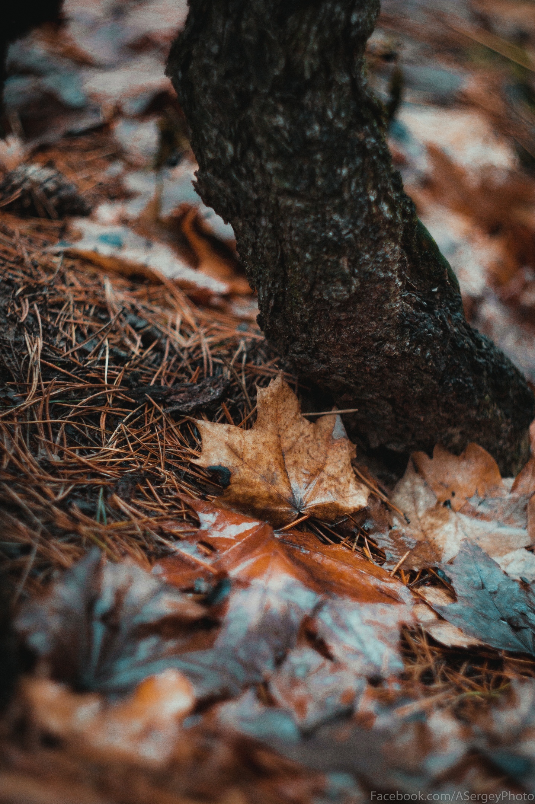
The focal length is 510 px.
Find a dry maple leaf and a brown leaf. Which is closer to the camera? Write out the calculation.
Dry maple leaf: at (284, 461), depth ≈ 30.0 cm
Brown leaf: at (286, 605), depth ≈ 22.0 cm
Depths: 22.0 < 30.0
Closer: brown leaf
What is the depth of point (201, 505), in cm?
27.4
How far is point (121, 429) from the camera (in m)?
0.307
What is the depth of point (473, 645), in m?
0.241
